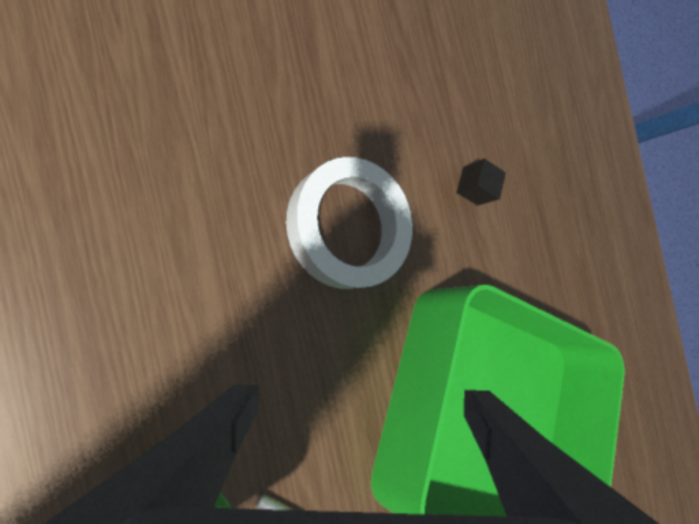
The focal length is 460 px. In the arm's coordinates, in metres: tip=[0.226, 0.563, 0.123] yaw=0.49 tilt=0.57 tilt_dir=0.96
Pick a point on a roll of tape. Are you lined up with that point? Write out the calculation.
Roll of tape: pixel (387, 210)
Spot straight below the gripper: (214, 353)
Offset right in the image ~ 0.142 m
Offset up in the image ~ 0.124 m
Image right, in the arm's axes = (cos(yaw), sin(yaw)) = (cos(0.49), sin(0.49)) = (0.882, 0.471)
Image up, in the arm's axes = (-sin(yaw), cos(yaw)) = (-0.471, 0.882)
Move = offset right * image right + offset up * image up = 0.142 * (0.882, 0.471) + 0.124 * (-0.471, 0.882) = (0.067, 0.176) m
New position = tip + move = (0.226, 0.563) + (0.067, 0.176) = (0.293, 0.739) m
Distance to move = sqrt(0.067**2 + 0.176**2) = 0.188 m
Lined up (within 0.02 m)? 0.188 >= 0.02, so no
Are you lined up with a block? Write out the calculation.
Block: pixel (481, 182)
Spot straight below the gripper: (214, 353)
Offset right in the image ~ 0.238 m
Offset up in the image ~ 0.162 m
Image right, in the arm's axes = (cos(yaw), sin(yaw)) = (cos(0.49), sin(0.49)) = (0.882, 0.471)
Image up, in the arm's axes = (-sin(yaw), cos(yaw)) = (-0.471, 0.882)
Move = offset right * image right + offset up * image up = 0.238 * (0.882, 0.471) + 0.162 * (-0.471, 0.882) = (0.134, 0.255) m
New position = tip + move = (0.226, 0.563) + (0.134, 0.255) = (0.360, 0.818) m
Distance to move = sqrt(0.134**2 + 0.255**2) = 0.288 m
Lined up (within 0.02 m)? 0.288 >= 0.02, so no
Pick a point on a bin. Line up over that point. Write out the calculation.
Bin: pixel (501, 360)
Spot straight below the gripper: (214, 353)
Offset right in the image ~ 0.290 m
Offset up in the image ~ -0.012 m
Image right, in the arm's axes = (cos(yaw), sin(yaw)) = (cos(0.49), sin(0.49)) = (0.882, 0.471)
Image up, in the arm's axes = (-sin(yaw), cos(yaw)) = (-0.471, 0.882)
Move = offset right * image right + offset up * image up = 0.290 * (0.882, 0.471) + (-0.012) * (-0.471, 0.882) = (0.261, 0.126) m
New position = tip + move = (0.226, 0.563) + (0.261, 0.126) = (0.487, 0.689) m
Distance to move = sqrt(0.261**2 + 0.126**2) = 0.290 m
Lined up to begin with (within 0.02 m)? 0.290 >= 0.02, so no
